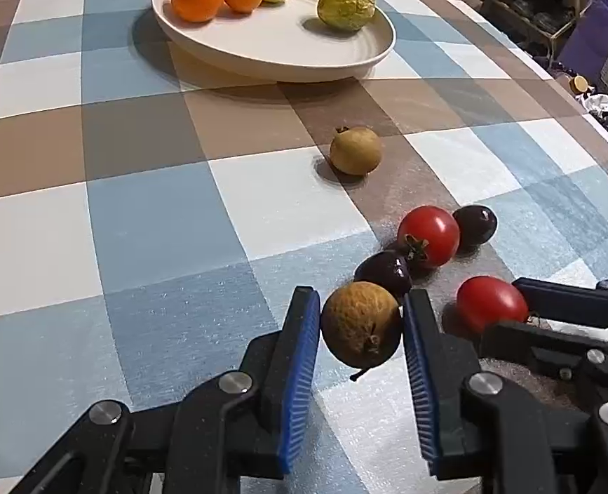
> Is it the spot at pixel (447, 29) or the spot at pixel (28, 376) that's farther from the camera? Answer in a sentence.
Comparing the spot at pixel (447, 29) with the spot at pixel (28, 376), the object at greater depth is the spot at pixel (447, 29).
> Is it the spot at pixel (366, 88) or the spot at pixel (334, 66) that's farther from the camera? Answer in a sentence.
Comparing the spot at pixel (366, 88) with the spot at pixel (334, 66), the object at greater depth is the spot at pixel (366, 88).
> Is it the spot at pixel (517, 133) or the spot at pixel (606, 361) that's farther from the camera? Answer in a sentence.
Comparing the spot at pixel (517, 133) with the spot at pixel (606, 361), the object at greater depth is the spot at pixel (517, 133).
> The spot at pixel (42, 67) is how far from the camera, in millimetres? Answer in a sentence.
The camera is separated from the spot at pixel (42, 67) by 233 millimeters.
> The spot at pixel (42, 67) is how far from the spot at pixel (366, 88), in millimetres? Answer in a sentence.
The real-world distance between the spot at pixel (366, 88) and the spot at pixel (42, 67) is approximately 235 millimeters.
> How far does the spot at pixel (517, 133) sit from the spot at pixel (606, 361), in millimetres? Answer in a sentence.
The vector from the spot at pixel (606, 361) to the spot at pixel (517, 133) has a length of 249 millimeters.
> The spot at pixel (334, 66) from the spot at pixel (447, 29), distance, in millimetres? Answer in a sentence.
Going straight from the spot at pixel (334, 66) to the spot at pixel (447, 29) covers 258 millimeters.
